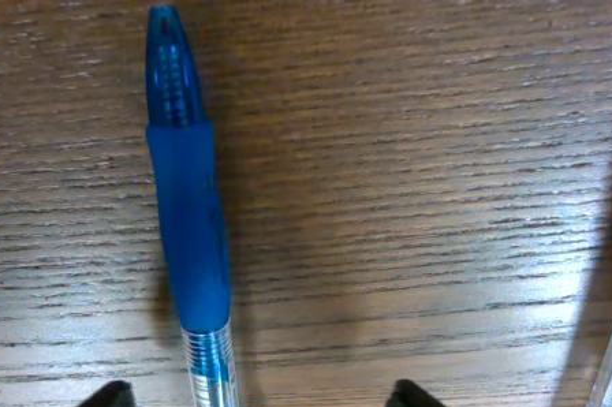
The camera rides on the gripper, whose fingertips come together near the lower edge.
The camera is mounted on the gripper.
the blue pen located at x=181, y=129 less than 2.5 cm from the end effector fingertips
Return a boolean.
false
